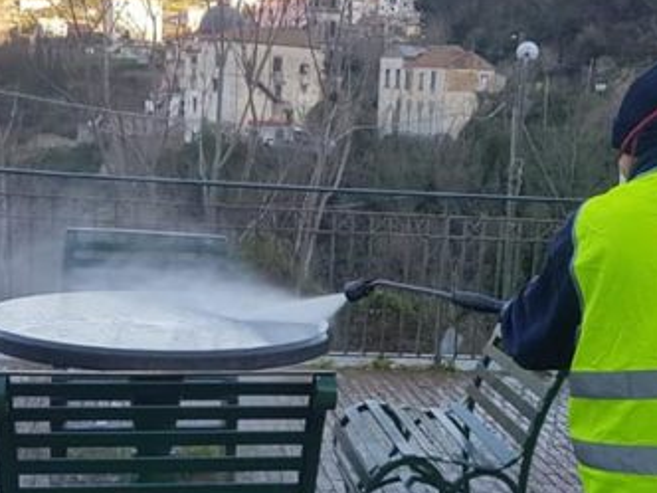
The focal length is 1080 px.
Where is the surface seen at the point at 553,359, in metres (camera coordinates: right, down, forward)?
(0.46, 0.23, 2.18)

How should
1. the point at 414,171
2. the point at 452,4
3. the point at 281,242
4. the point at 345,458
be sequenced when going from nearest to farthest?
the point at 345,458 → the point at 281,242 → the point at 414,171 → the point at 452,4

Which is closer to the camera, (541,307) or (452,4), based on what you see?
(541,307)

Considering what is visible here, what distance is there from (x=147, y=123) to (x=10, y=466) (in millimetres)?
11524

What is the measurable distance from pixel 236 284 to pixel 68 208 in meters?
3.13

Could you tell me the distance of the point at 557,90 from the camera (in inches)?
1351

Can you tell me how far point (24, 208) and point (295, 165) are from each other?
7034mm

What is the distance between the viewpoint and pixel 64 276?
509 centimetres

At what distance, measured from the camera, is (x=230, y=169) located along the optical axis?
14931mm

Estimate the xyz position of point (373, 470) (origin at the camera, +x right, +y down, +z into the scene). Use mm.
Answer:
(140, 702, 3348)

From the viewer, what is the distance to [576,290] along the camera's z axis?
2053mm

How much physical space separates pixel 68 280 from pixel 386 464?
230 centimetres

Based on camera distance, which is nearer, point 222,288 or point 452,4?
point 222,288

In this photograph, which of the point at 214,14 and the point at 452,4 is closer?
the point at 214,14

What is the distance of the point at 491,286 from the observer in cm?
947

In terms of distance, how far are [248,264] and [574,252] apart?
4.48 m

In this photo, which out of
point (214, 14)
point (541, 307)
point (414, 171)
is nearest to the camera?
point (541, 307)

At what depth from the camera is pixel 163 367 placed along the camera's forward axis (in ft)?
9.97

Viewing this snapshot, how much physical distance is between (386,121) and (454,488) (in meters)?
16.9

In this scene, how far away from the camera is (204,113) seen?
45.6ft

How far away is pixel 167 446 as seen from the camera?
2.59 metres

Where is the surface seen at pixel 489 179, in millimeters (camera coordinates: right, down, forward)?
(4085, -1694, 27287)

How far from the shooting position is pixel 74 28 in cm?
1378
